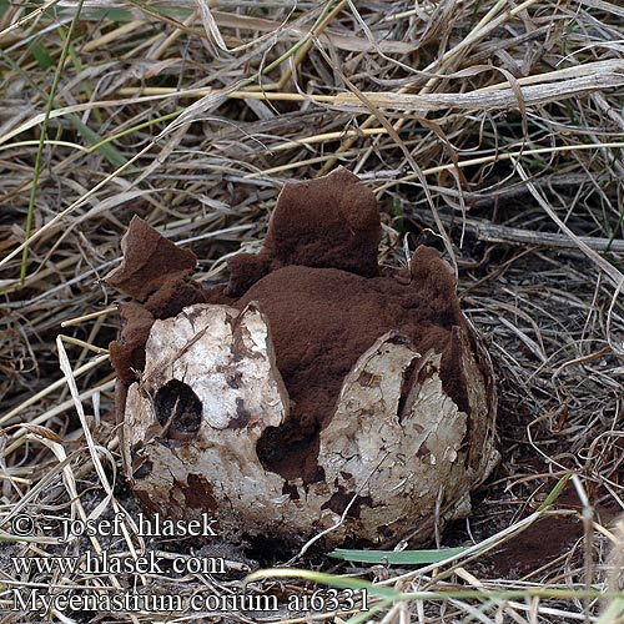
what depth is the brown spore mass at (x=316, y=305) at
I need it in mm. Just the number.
455
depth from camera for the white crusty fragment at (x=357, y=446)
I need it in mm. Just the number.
427
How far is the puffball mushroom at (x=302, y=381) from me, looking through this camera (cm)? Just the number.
44.1
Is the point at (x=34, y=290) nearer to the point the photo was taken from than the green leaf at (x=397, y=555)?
nope
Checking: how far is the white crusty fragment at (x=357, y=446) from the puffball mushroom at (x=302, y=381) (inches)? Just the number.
1.1
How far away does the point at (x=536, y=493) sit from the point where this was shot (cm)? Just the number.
46.6
